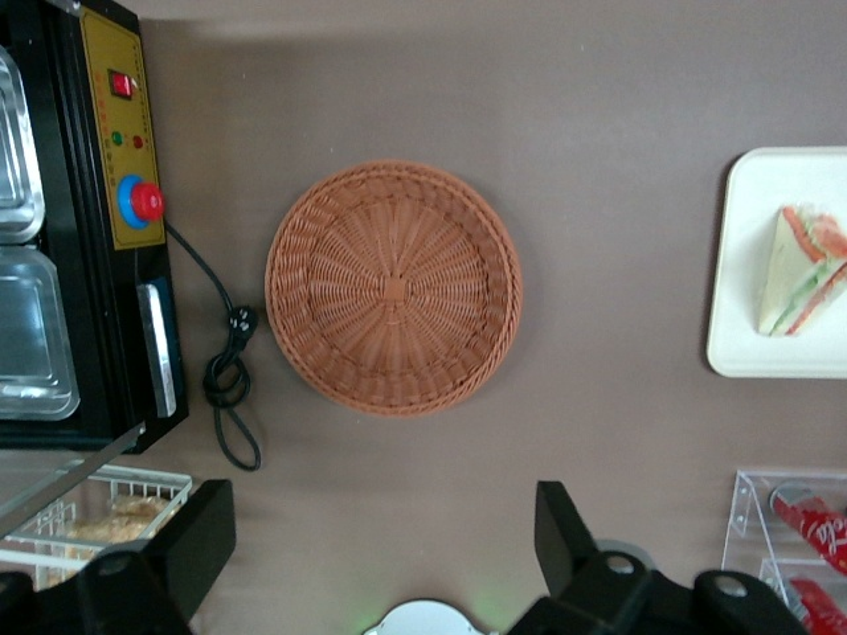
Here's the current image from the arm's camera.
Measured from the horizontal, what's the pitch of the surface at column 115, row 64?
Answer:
~89 degrees.
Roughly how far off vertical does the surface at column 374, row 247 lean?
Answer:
~88 degrees.
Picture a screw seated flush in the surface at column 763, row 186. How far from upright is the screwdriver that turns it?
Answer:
~1 degree.
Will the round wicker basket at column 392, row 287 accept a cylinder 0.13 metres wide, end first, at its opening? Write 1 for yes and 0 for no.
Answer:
1
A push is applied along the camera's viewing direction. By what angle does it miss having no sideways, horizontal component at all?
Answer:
~13 degrees.
